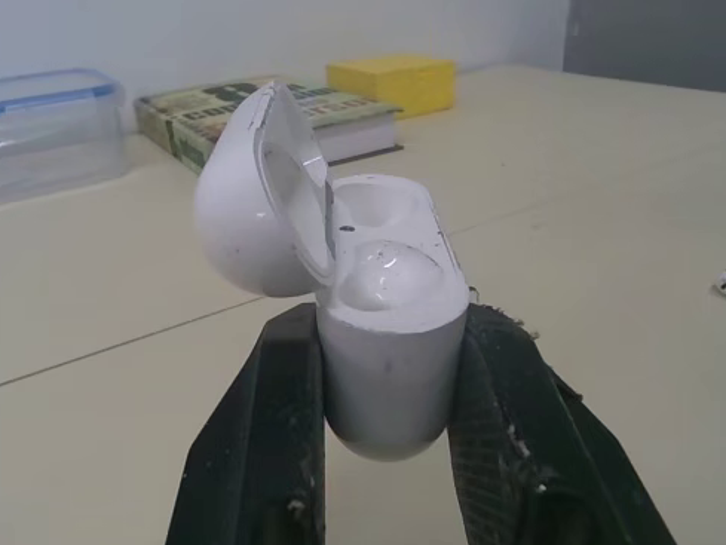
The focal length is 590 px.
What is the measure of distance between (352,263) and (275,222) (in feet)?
0.066

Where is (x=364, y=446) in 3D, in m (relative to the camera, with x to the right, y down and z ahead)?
(0.000, 0.025, 0.083)

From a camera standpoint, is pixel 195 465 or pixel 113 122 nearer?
pixel 195 465

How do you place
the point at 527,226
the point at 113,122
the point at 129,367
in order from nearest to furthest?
the point at 129,367 → the point at 527,226 → the point at 113,122

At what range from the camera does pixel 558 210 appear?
0.364 m

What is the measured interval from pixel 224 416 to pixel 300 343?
1.5cm

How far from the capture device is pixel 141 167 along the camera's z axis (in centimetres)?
48.6

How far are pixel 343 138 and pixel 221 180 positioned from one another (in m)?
0.414

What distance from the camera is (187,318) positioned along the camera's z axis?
26.5 cm

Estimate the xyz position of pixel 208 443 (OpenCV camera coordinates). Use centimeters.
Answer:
(-1.8, 2.0, 6.5)

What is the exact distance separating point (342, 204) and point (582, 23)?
2.938ft

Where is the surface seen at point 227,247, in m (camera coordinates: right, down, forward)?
(-0.016, -0.003, 0.068)

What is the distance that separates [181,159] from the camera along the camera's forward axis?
0.488m

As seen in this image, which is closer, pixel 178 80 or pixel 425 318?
pixel 425 318

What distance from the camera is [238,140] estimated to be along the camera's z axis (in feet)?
0.236

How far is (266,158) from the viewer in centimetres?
7.4

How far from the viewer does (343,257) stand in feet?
0.280

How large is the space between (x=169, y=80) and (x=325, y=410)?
587mm

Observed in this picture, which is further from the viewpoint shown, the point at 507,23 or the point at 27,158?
the point at 507,23

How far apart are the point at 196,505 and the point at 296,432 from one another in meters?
0.013

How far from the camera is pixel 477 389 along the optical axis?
0.239 ft

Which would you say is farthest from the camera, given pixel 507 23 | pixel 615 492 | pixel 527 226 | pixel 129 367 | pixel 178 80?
pixel 507 23

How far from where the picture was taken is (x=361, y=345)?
0.240ft
